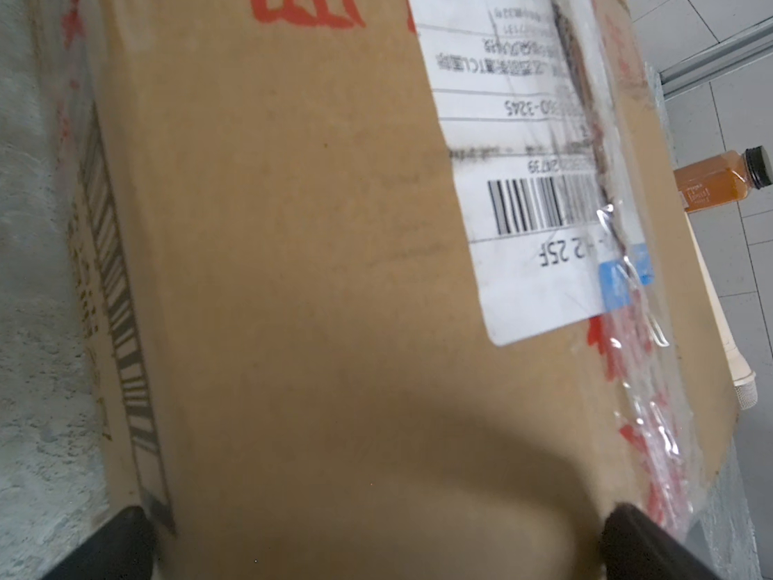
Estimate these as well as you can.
Question: need to line up on the box at pixel (372, 471), how much each way
Tell me briefly.
Answer: Roughly 0 millimeters to the right and 33 millimeters up.

Question: Is the tool tip left of the printed barcode at pixel (534, 204)?
Answer: yes

Question: How far is the printed barcode at pixel (534, 204) displaced vertically from the end effector's aim, in the end effector frame? Tell me briefly.
Answer: About 55 millimeters up.

